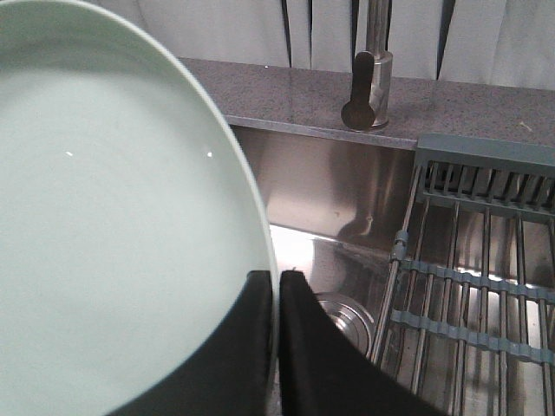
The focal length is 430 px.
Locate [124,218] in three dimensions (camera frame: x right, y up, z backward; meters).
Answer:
(-0.053, -0.009, -0.149)

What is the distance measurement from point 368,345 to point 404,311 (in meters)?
0.15

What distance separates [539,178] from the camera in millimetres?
496

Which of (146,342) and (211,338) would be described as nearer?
(211,338)

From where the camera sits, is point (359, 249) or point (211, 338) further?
point (359, 249)

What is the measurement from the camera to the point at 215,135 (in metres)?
0.14

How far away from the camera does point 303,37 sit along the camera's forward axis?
69.7 cm

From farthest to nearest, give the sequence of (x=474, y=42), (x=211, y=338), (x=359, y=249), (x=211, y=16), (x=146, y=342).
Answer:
(x=211, y=16) → (x=359, y=249) → (x=474, y=42) → (x=146, y=342) → (x=211, y=338)

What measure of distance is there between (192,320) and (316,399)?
0.09m

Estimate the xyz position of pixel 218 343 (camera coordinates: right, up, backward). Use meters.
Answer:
(-0.011, -0.028, -0.079)

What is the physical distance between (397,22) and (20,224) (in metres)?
0.60

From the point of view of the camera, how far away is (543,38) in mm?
571

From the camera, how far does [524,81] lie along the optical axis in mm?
613

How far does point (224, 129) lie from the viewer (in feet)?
0.40

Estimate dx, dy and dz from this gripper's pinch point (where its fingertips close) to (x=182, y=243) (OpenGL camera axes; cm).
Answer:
(-3.2, 1.3, -2.4)

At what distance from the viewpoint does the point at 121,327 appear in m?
0.15

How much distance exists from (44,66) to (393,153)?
0.47 m

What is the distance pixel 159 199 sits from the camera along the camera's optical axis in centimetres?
14.6

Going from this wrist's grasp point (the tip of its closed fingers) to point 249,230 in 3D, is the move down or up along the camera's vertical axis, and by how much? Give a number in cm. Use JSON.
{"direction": "up", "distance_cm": 1.8}

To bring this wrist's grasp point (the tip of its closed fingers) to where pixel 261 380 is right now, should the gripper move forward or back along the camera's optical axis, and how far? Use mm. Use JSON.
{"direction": "back", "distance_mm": 52}

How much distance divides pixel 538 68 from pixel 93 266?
64.6 centimetres

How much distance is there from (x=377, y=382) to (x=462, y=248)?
1.871 feet

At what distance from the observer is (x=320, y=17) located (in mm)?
662

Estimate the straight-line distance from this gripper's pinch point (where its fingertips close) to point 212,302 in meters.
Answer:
0.03

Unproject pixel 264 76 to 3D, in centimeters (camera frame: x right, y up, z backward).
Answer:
(-2.1, 19.6, -71.9)

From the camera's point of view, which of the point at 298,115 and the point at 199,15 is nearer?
the point at 298,115

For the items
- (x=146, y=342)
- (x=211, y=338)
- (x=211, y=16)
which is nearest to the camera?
(x=211, y=338)
